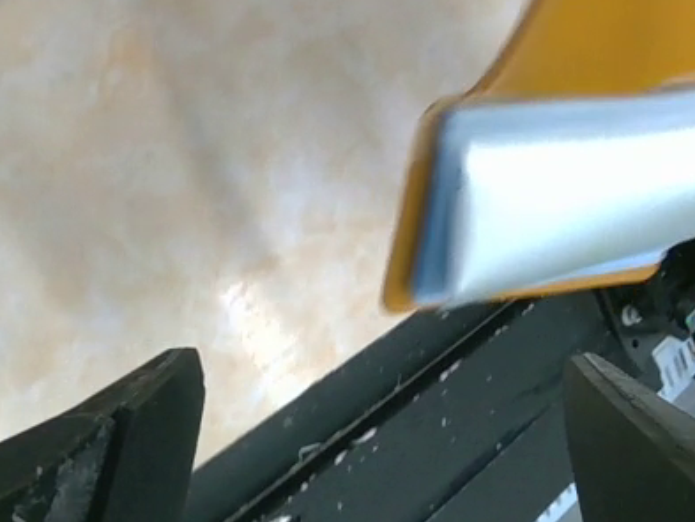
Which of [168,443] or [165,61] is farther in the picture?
[165,61]

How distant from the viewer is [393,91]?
16.16 inches

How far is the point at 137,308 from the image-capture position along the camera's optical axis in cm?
33.8

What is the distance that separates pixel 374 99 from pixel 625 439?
31.5cm

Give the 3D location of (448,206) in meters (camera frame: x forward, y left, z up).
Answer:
(0.199, -0.026, 0.014)

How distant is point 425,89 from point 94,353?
221mm

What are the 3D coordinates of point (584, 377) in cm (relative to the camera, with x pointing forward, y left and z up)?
(13.4, -4.2, -2.1)

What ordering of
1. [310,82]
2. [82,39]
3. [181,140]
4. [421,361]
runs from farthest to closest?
[421,361]
[310,82]
[181,140]
[82,39]

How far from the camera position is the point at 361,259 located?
399 millimetres

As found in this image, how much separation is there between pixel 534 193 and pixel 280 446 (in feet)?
0.75

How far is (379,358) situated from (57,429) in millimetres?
311

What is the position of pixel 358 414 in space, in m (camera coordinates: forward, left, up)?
(0.401, -0.006, -0.081)

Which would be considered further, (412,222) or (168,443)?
(412,222)

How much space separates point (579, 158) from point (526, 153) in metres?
0.01

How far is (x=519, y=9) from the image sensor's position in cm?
45.8

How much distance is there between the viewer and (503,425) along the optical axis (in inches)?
17.54

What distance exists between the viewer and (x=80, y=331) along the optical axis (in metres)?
0.33

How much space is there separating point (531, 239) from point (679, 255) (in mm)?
352

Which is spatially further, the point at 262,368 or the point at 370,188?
the point at 370,188

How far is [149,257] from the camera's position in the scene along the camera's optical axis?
0.34 m

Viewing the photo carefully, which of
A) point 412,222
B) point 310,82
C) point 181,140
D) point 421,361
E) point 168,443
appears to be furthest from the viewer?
point 421,361

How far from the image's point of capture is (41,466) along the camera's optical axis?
0.289 ft

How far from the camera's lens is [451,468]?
42.6 cm
